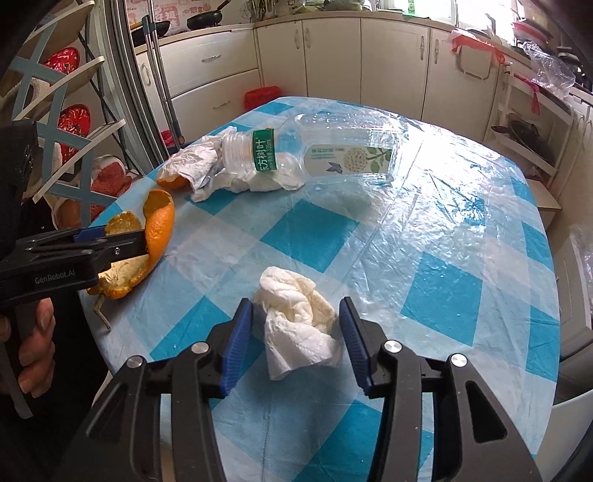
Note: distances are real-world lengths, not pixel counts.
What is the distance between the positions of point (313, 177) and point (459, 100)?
1143mm

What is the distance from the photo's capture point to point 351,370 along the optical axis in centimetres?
10.2

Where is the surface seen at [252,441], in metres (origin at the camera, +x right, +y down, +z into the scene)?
(-0.021, 0.093, 0.079)

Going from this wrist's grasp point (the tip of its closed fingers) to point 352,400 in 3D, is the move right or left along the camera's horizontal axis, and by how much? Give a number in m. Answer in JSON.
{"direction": "right", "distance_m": 0.026}

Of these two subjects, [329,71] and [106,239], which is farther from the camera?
[329,71]

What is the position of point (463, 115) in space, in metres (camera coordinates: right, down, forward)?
(0.831, -0.662, 0.757)

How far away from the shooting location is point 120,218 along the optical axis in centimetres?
15.6

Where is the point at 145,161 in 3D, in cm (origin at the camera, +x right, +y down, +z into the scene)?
(-46.4, -26.9, 55.2)

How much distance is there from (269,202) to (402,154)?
0.173m

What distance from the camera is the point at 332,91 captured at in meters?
1.116

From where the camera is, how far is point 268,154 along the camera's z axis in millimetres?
179

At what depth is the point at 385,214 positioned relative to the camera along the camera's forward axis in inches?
6.84

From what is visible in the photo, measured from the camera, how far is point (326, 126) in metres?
0.165

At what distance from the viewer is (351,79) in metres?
0.996

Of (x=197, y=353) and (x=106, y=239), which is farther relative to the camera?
(x=106, y=239)

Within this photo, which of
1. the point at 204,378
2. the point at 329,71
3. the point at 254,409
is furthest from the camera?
the point at 329,71

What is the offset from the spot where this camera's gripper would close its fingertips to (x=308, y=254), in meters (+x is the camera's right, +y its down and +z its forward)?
(0.007, -0.032, 0.024)

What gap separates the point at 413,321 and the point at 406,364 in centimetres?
6.0

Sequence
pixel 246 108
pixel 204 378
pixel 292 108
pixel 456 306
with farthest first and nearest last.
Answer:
1. pixel 246 108
2. pixel 292 108
3. pixel 456 306
4. pixel 204 378

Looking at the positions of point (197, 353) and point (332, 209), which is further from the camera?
point (332, 209)

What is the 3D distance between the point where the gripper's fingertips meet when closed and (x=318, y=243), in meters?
0.053

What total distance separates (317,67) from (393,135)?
51.54 inches

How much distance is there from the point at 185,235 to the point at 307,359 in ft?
0.465

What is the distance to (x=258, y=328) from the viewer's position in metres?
0.121

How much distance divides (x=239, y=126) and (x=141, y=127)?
0.438 metres

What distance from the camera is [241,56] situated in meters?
1.044

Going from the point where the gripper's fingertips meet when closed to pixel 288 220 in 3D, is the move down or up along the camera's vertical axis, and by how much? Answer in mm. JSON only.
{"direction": "up", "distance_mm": 59}
